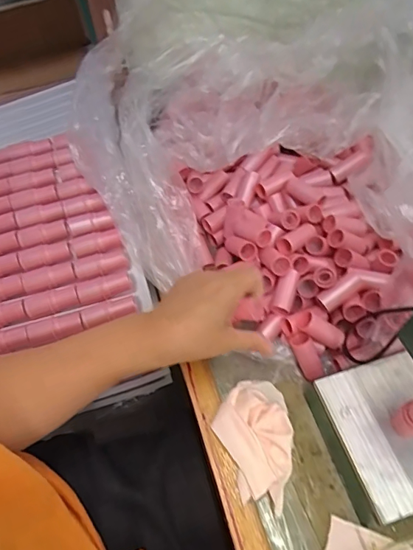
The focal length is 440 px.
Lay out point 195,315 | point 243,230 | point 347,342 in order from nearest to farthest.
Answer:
point 195,315
point 347,342
point 243,230

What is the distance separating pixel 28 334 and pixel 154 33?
1.305ft

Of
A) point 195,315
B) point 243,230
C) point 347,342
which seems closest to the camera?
point 195,315

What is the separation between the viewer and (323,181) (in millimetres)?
554

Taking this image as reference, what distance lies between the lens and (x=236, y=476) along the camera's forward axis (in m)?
0.399

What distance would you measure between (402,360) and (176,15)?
49.1 centimetres

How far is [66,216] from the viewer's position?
1.692ft

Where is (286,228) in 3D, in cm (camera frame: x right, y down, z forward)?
(8.9, -5.2, 49.7)

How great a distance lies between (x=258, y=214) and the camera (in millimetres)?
530

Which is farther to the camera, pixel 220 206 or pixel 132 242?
pixel 220 206

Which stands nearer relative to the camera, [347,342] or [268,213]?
[347,342]

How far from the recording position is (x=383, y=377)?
423mm

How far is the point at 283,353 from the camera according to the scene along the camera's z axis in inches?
18.66

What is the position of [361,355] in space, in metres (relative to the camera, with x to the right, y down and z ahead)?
(0.150, 0.078, 0.438)

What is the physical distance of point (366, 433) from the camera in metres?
0.395

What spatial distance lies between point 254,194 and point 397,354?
0.249m

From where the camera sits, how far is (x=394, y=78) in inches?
19.84

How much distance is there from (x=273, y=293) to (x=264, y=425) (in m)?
0.133

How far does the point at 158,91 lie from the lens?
0.541 m

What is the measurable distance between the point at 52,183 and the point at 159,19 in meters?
0.246

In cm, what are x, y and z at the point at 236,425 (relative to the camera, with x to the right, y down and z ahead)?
(2.7, 14.1, 41.7)

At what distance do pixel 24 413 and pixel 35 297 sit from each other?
0.466 feet

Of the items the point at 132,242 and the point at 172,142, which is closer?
the point at 132,242
